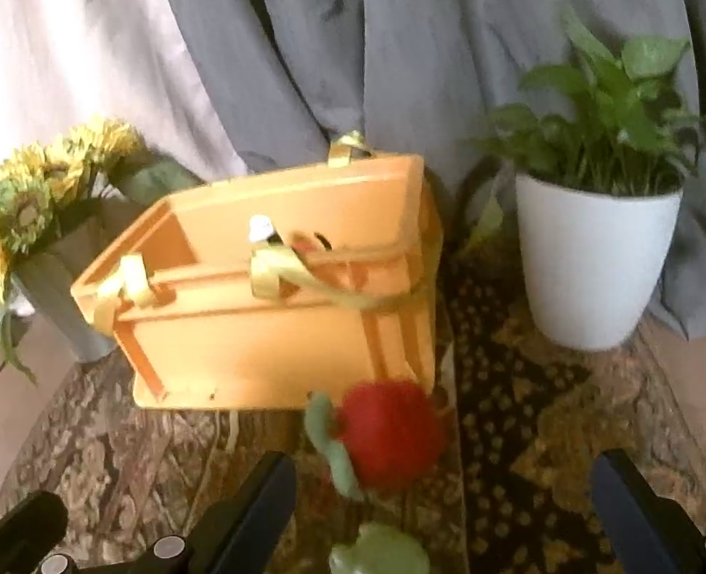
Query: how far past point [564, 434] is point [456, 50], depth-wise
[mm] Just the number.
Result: 79
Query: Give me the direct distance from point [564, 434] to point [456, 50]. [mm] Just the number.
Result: 346
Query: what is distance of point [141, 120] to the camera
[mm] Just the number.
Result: 477
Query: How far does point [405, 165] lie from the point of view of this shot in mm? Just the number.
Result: 413
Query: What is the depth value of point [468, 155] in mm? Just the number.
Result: 434
